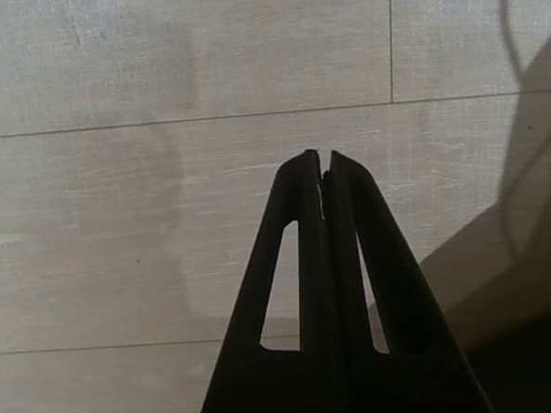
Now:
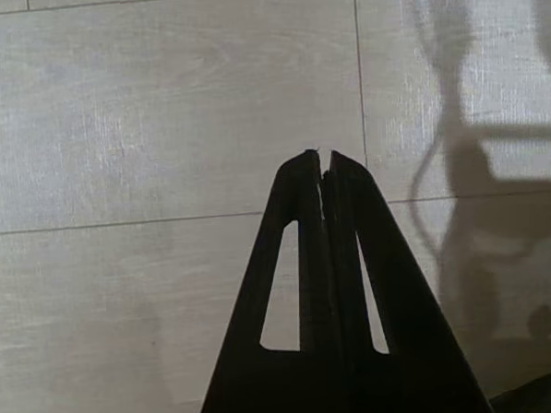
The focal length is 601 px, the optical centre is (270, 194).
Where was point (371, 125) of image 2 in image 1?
[401, 1]
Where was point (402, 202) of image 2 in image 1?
[434, 101]
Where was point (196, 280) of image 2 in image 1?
[181, 194]
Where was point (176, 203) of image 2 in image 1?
[151, 103]
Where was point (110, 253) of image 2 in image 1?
[75, 164]
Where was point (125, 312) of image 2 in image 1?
[101, 230]
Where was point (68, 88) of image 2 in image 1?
out of view
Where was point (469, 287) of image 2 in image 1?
[506, 200]
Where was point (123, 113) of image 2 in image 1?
out of view
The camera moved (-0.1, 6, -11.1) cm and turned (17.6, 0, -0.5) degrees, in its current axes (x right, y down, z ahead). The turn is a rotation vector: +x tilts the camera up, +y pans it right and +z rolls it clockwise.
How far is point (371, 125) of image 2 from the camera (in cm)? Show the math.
In image 1: (401, 1)
Lens distortion: small
Without the rotation = (401, 1) rotated by (-17.6, 0, 0.5) degrees = (396, 193)
Disparity in y = 193 - 125 = 68 px
Pixels from centre = 193 - 194 = -1 px
Depth = (focal length * move down - pixels from centre * move ahead) / disparity = (601 * 6 - (-1) * (-11.1)) / 68 = (3606 - 11.1) / 68 = 3594.9 / 68 = 52.9 cm
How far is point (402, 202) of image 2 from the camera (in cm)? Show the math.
In image 1: (434, 101)
Lens distortion: small
Without the rotation = (434, 101) rotated by (-17.6, 0, 0.5) degrees = (434, 289)
Disparity in y = 289 - 202 = 87 px
Pixels from centre = 289 - 194 = 95 px
Depth = (focal length * move down - pixels from centre * move ahead) / disparity = (601 * 6 - 95 * (-11.1)) / 87 = (3606 - (-1054.5)) / 87 = 4660.5 / 87 = 53.6 cm
